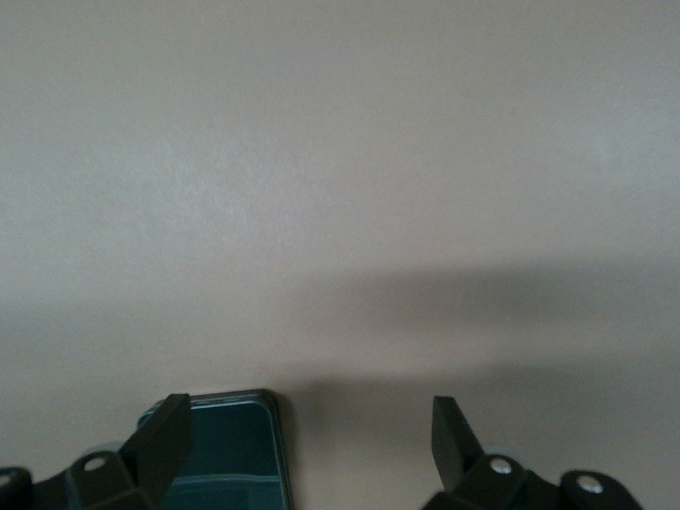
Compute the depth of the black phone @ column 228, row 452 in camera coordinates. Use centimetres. 21.1 centimeters
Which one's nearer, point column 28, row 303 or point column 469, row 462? Point column 469, row 462
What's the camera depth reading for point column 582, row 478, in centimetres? 9.7 centimeters
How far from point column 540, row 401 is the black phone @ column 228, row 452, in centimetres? 16.3 centimeters
